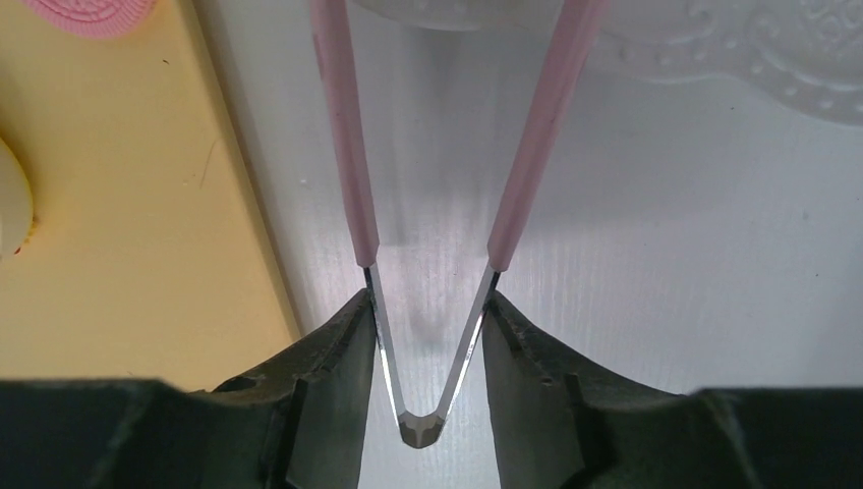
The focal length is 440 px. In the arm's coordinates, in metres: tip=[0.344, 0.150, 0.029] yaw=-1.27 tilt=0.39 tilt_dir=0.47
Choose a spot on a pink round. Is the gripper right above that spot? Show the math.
Pink round: at (100, 19)
Going straight down, the gripper lands at: (434, 265)
Offset right in the image ≈ -0.098 m
Offset up in the image ≈ 0.083 m
Image right, in the arm's axes = (cos(yaw), sin(yaw)) = (cos(-1.27), sin(-1.27)) = (0.296, -0.955)
Image up, in the arm's axes = (-sin(yaw), cos(yaw)) = (0.955, 0.296)
Move = offset right × image right + offset up × image up = -0.098 × (0.296, -0.955) + 0.083 × (0.955, 0.296) = (0.050, 0.118) m
Target = tip + move = (0.344, 0.150) + (0.050, 0.118) = (0.394, 0.268) m
Length of the move = √(0.050² + 0.118²) = 0.128 m
Lined up (within 0.02 m)? 0.128 ≥ 0.02, so no
